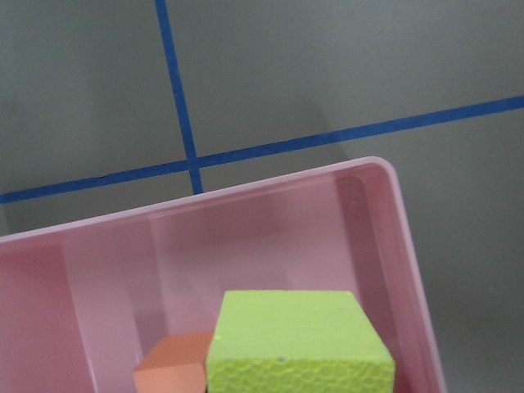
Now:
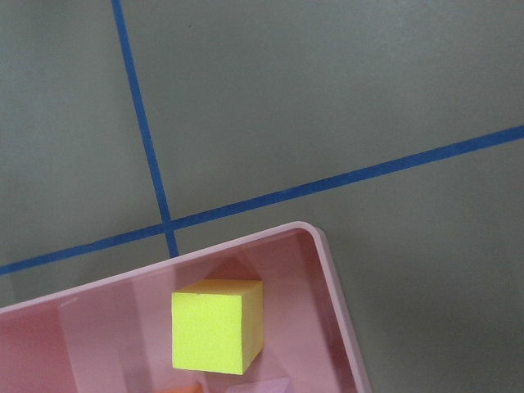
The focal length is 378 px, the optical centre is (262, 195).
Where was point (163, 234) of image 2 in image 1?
[187, 171]
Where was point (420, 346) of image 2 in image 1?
[446, 297]
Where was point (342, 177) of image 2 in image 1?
[387, 124]
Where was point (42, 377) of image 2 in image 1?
[46, 313]
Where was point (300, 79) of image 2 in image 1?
[353, 15]
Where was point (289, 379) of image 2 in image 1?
hidden
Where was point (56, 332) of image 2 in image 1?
[58, 269]
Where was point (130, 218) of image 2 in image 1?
[150, 151]
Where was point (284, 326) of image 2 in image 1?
[312, 272]
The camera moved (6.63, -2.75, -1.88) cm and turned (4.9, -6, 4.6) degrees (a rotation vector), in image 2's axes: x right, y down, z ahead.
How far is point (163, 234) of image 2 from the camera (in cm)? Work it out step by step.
In image 1: (187, 171)
Lens distortion: small
With the camera's turn undone = (187, 171) rotated by (-4.9, 6, -4.6) degrees = (227, 208)
Disparity in x = 227 - 163 = 64 px
Pixels from centre = 227 - 262 = -35 px
Depth = (focal length * move right - pixels from centre * move ahead) / disparity = (378 * 6.63 - (-35) * (-1.88)) / 64 = (2506.14 - 65.8) / 64 = 2440.34 / 64 = 38.1 cm
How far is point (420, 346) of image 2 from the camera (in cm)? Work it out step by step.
In image 1: (446, 297)
Lens distortion: small
With the camera's turn undone = (446, 297) rotated by (-4.9, 6, -4.6) degrees = (514, 322)
Disparity in x = 514 - 420 = 94 px
Pixels from centre = 514 - 262 = 252 px
Depth = (focal length * move right - pixels from centre * move ahead) / disparity = (378 * 6.63 - 252 * (-1.88)) / 94 = (2506.14 - (-473.76)) / 94 = 2979.9 / 94 = 31.7 cm
